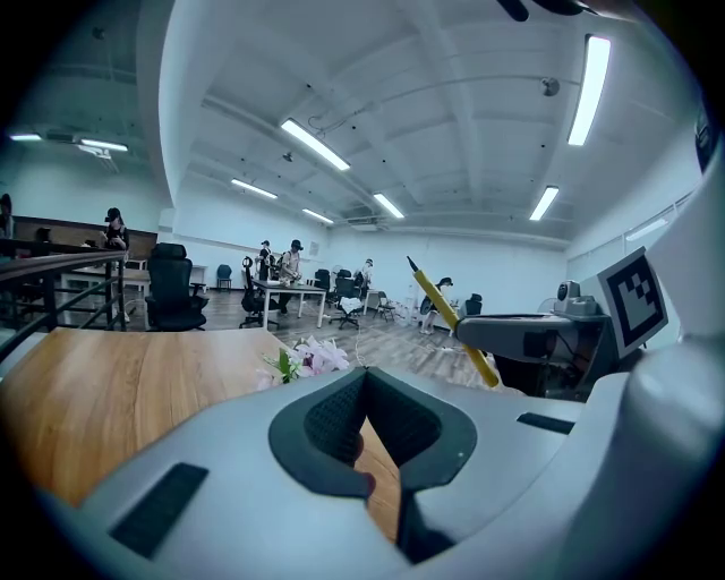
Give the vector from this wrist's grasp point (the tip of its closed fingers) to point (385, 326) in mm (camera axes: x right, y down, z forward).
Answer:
(567, 959, 4079)

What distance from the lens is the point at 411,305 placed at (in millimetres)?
5015

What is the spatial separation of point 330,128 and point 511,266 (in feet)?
16.723

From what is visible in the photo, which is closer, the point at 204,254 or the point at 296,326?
the point at 296,326

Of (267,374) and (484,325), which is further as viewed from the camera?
(267,374)

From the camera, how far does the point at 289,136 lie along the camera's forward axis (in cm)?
244.3

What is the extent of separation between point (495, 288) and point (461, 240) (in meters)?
1.651

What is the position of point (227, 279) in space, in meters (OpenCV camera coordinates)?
(-4.295, -0.228, 4.600)

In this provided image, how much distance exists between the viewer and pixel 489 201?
148.04 inches

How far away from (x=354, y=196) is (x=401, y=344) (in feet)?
14.595

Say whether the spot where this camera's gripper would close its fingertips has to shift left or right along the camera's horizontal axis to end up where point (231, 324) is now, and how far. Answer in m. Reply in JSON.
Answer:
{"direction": "left", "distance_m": 2.302}

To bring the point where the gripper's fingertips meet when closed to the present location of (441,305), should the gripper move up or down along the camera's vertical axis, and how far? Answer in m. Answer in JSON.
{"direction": "up", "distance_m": 0.033}

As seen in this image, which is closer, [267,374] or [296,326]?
[267,374]

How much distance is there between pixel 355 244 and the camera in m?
6.471

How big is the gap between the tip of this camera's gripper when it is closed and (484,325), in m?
0.101

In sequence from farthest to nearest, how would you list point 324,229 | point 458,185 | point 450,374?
1. point 324,229
2. point 458,185
3. point 450,374

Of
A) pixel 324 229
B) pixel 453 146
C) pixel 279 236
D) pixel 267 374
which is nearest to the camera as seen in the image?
pixel 267 374

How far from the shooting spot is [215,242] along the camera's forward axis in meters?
4.165

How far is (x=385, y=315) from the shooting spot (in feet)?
17.406

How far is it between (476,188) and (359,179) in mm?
3018

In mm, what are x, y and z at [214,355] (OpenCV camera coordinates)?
(-524, 244, 470)

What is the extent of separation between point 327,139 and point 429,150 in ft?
6.692

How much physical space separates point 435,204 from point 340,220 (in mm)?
3230

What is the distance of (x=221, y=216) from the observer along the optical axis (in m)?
4.099

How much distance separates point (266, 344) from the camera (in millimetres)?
669

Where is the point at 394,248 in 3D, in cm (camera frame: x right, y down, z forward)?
(107.5, -127.0, 560.6)

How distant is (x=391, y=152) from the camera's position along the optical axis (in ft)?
9.702
